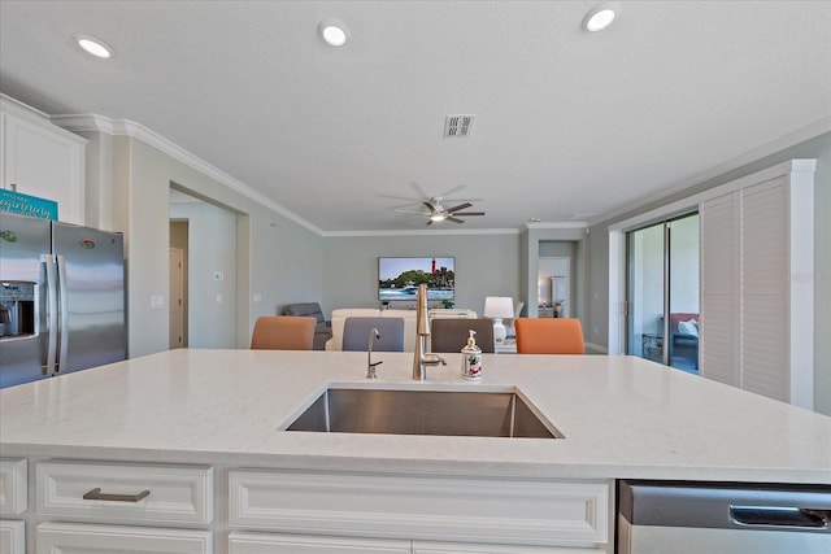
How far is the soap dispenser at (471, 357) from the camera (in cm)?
129.1
